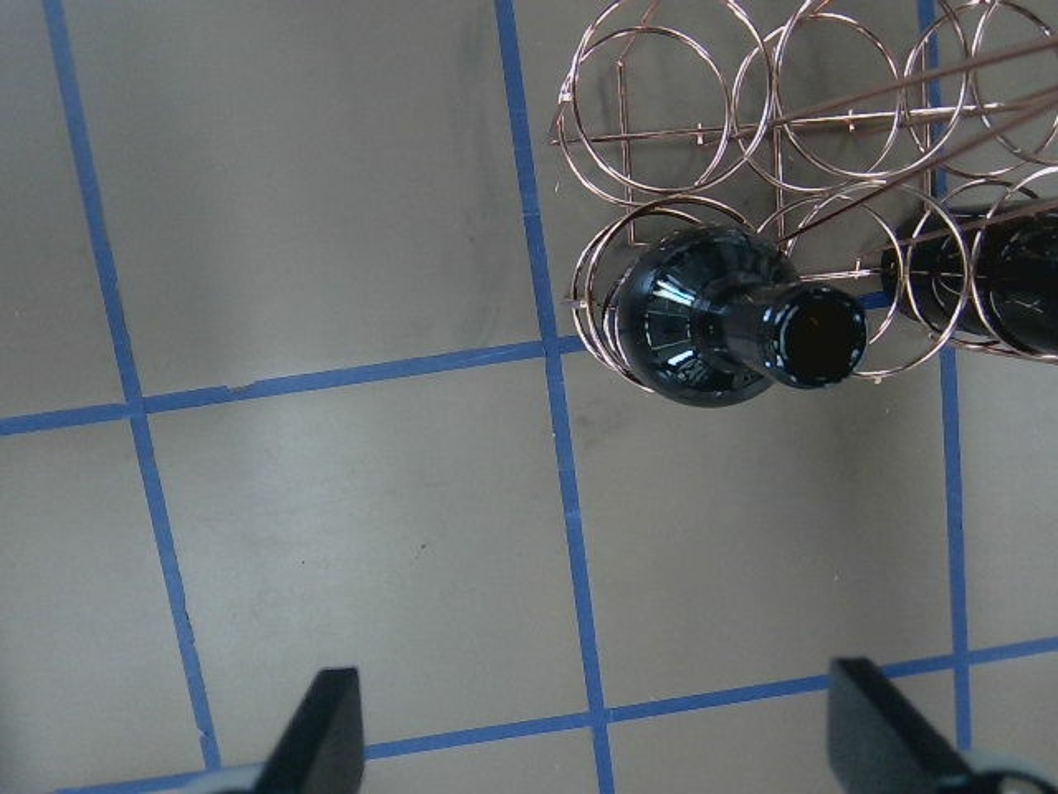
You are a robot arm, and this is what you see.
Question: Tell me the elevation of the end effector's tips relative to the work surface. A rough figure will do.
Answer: 12 in

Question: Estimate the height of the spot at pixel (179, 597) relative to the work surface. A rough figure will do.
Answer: 0 in

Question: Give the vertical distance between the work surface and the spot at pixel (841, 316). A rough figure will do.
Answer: 10 in

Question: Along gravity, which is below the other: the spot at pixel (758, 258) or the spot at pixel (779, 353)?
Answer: the spot at pixel (758, 258)

